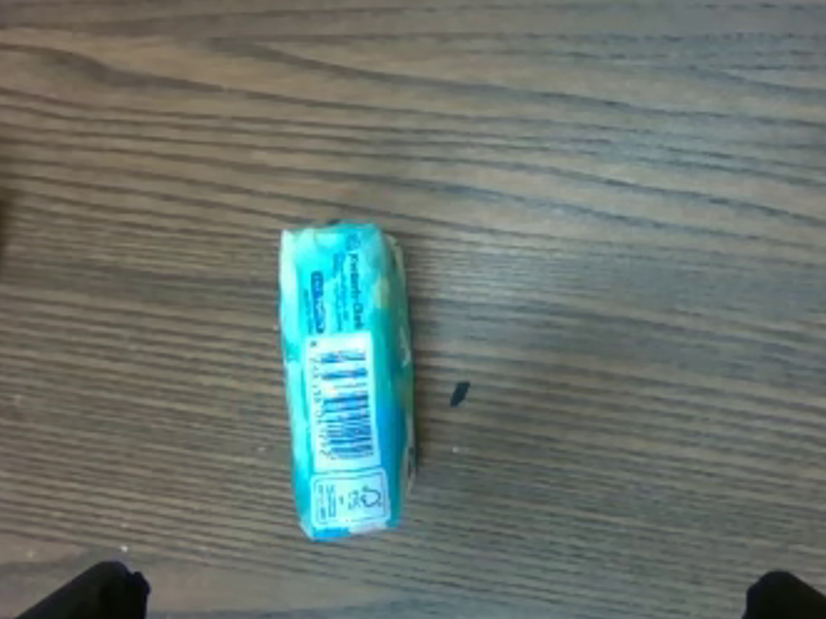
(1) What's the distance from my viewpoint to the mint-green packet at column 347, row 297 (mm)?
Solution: Around 191 millimeters
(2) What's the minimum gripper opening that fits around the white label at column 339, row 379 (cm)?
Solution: Around 1.5 centimeters
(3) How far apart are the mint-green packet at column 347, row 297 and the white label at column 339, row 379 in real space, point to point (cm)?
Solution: Around 1.9 centimeters
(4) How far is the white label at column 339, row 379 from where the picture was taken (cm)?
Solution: Around 19.1 centimeters
